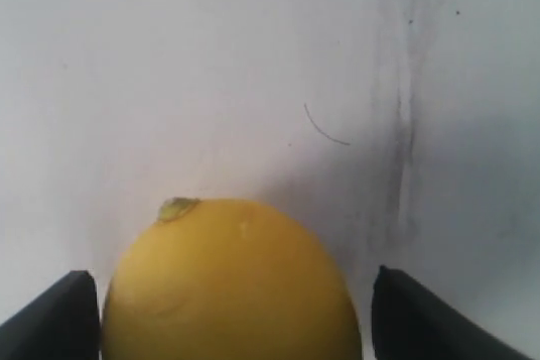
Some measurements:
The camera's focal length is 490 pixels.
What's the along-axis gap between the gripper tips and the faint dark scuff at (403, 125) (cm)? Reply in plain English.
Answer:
Still 3.6 centimetres.
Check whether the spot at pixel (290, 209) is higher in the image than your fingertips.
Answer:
Yes.
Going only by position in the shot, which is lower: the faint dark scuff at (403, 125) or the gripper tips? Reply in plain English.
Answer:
The gripper tips are lower in the shot.
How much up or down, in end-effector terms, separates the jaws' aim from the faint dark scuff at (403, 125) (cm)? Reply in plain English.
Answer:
Move 3.5 centimetres up.
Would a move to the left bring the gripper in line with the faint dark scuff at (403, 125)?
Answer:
no
